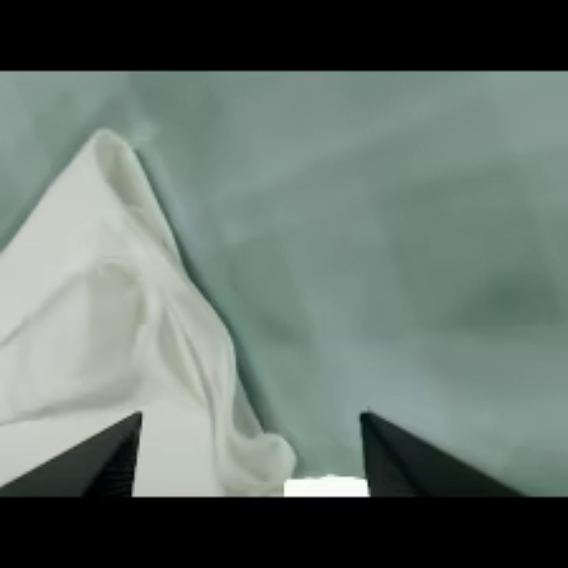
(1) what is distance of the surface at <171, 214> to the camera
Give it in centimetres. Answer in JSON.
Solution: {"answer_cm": 24.0}
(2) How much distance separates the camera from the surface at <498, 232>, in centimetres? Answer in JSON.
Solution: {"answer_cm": 15.1}
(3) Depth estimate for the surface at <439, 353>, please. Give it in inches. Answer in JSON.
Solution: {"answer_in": 7.1}
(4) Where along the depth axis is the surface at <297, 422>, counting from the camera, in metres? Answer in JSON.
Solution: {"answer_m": 0.241}
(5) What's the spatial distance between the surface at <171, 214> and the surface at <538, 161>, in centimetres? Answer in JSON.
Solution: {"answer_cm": 14.3}
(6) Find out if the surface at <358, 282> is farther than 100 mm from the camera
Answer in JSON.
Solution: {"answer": true}
